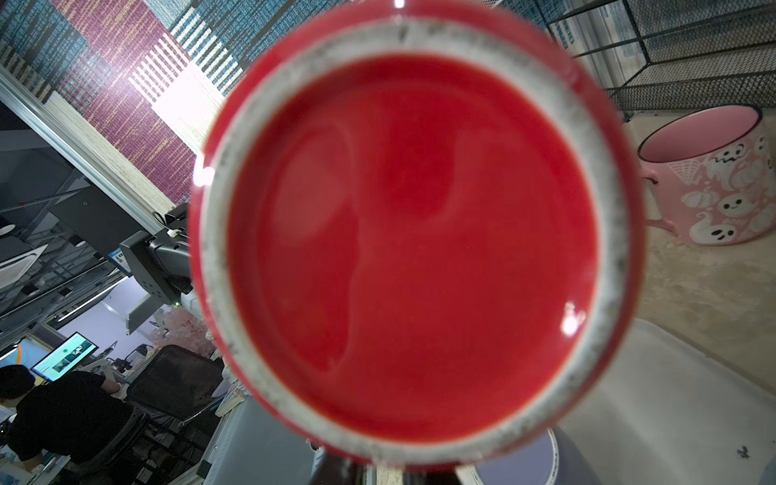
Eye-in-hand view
how far till the fingertips are even with the pink ghost-printed mug @ (707,162)
Report lengths in millimeters. Digits only.
198
How far left/right must the TCP travel to sit in line with the pink ghost-printed mug @ (707,162), in millimeters? Digits only. Count right as positive.
313
